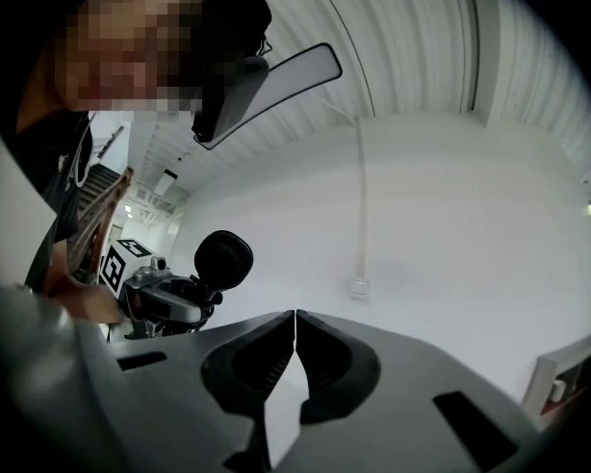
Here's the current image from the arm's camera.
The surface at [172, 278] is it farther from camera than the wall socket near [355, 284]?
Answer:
No
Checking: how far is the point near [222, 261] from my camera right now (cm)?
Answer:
Approx. 16.5 centimeters
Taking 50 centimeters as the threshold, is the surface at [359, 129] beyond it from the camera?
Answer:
Yes
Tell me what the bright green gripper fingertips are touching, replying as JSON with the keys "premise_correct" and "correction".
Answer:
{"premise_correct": false, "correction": "The gripper fingertips are black, not bright green, and their tips are close together with no object visibly held between them."}
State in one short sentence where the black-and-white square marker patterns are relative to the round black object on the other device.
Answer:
The marker patterns are to the left of the round black object.
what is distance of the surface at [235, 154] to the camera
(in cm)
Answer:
Approx. 133.0 centimeters
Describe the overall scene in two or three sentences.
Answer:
A gripper with black ridged fingertips points up into a white-walled room with a ribbed ceiling. On the left, a person in dark clothing with a blurred face leans into view, near another device that carries black-and-white square markers. The wide-angle lens leaves dark, rounded corners around the view.
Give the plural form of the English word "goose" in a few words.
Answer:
The plural is "geese".
